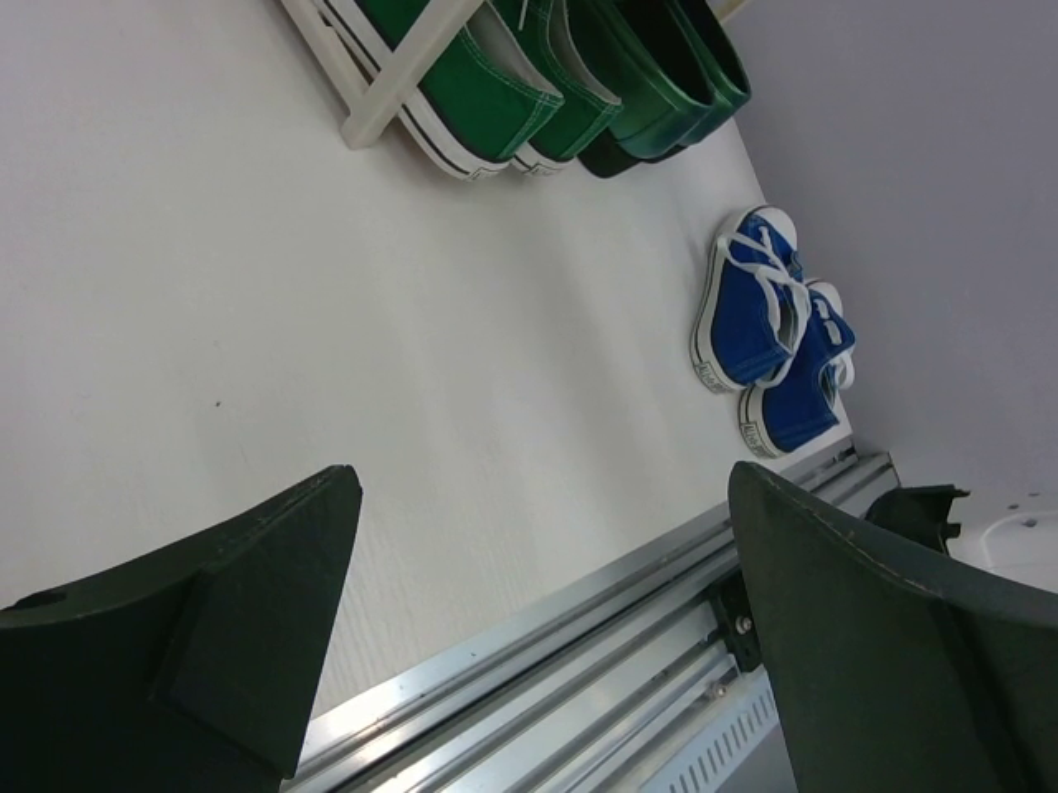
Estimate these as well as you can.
What does the blue sneaker at <754, 301> measure across?
9.1 cm

